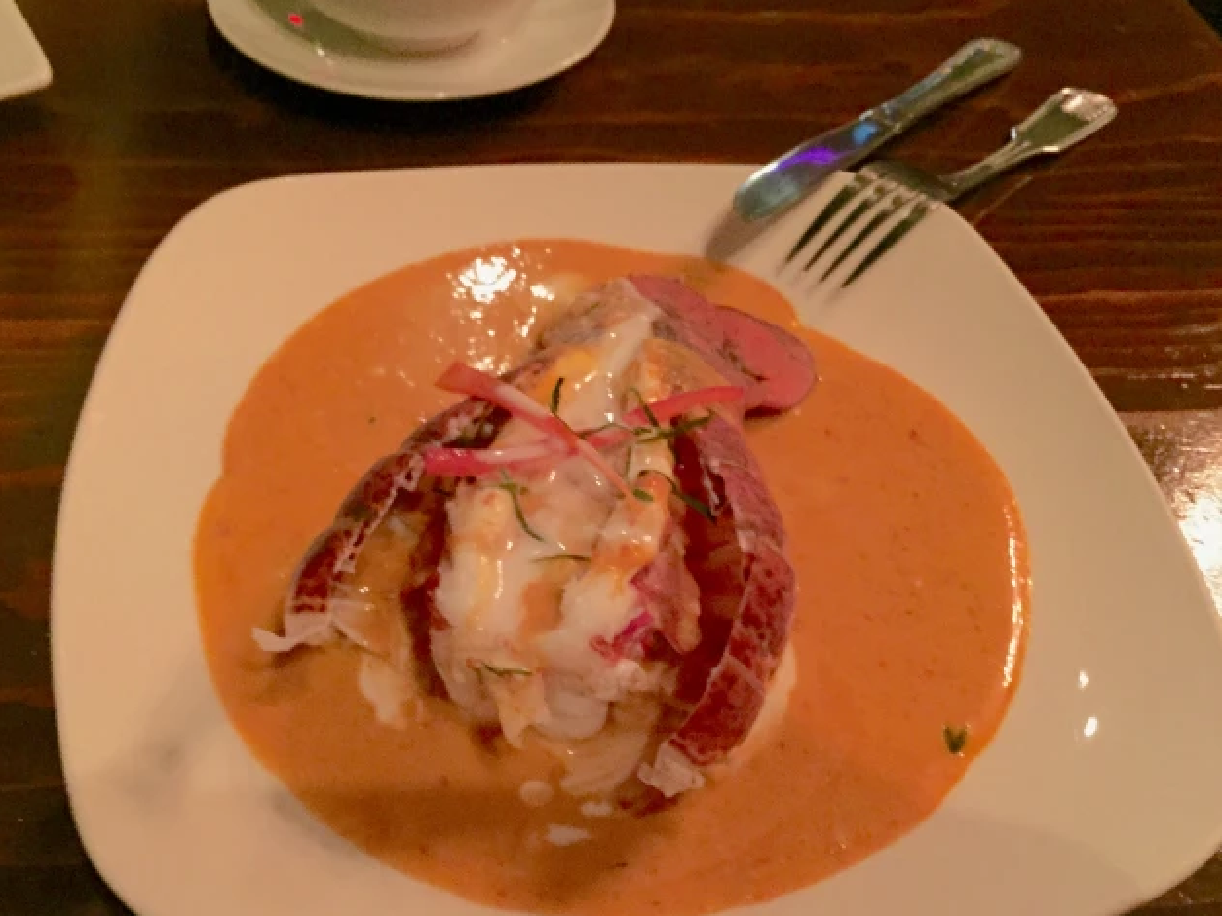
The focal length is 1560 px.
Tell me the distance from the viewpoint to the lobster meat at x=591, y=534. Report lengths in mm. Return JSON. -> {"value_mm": 399}
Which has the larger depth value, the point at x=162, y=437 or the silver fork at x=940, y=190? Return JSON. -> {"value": "silver fork at x=940, y=190"}
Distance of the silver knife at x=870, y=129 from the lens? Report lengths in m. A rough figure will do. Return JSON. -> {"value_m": 0.57}
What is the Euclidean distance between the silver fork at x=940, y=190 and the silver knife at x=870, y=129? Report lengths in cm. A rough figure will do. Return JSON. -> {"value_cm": 4}
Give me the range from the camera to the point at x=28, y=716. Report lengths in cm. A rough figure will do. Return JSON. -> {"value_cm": 39}
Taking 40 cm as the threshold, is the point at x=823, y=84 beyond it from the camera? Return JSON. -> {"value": true}
